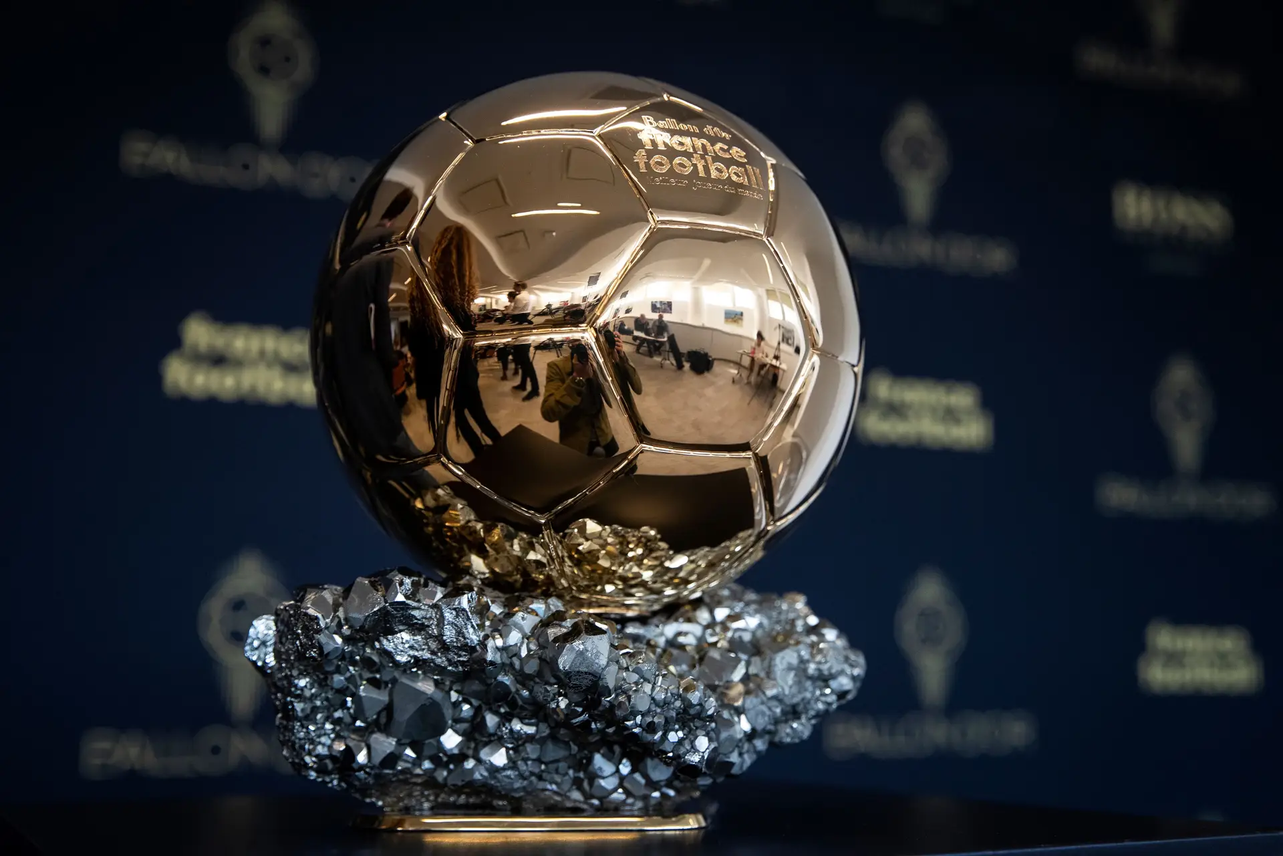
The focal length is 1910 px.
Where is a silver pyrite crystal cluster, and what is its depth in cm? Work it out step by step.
Pixel: (538, 693)
Edge pixels: (276, 693), (856, 688)
Apparent size = sqrt((856 - 276)**2 + (693 - 688)**2) = 580 px
Physical size ~ 23.8 cm
Depth = focal length * physical size / apparent size = 1910 * 23.8 / 580 = 78.4 cm
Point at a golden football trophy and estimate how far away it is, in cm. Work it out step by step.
Pixel: (570, 463)
Edge pixels: (508, 828), (637, 79)
Apparent size = sqrt((637 - 508)**2 + (828 - 79)**2) = 760 px
Physical size ~ 30.7 cm
Depth = focal length * physical size / apparent size = 1910 * 30.7 / 760 = 77.2 cm
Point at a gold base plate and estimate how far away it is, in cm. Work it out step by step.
Pixel: (530, 824)
Edge pixels: (353, 824), (707, 824)
Apparent size = 707 - 353 = 354 px
Physical size ~ 14.5 cm
Depth = focal length * physical size / apparent size = 1910 * 14.5 / 354 = 78.2 cm
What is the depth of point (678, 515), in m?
0.769
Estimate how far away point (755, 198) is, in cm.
78.1
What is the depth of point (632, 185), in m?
0.757
